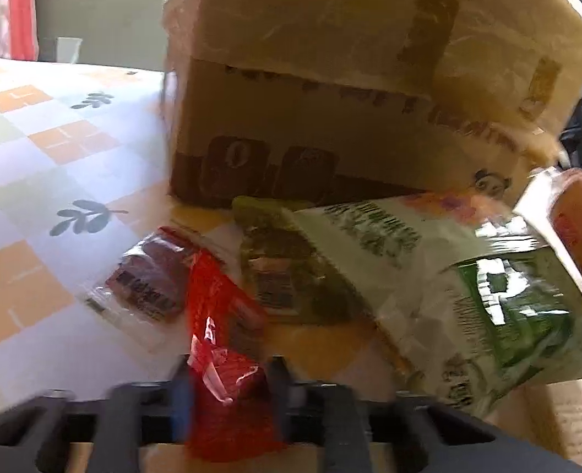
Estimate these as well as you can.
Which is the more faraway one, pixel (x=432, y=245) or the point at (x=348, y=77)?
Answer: point at (x=348, y=77)
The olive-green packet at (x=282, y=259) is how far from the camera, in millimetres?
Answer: 231
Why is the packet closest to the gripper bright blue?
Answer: It isn't blue; the packet closest to the gripper is red.
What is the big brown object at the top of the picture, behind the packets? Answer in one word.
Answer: Box
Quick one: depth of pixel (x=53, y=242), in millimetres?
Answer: 193
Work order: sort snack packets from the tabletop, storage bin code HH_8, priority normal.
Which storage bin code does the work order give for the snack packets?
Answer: The work order gives storage bin code HH_8.
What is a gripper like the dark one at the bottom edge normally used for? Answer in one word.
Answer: Grasping
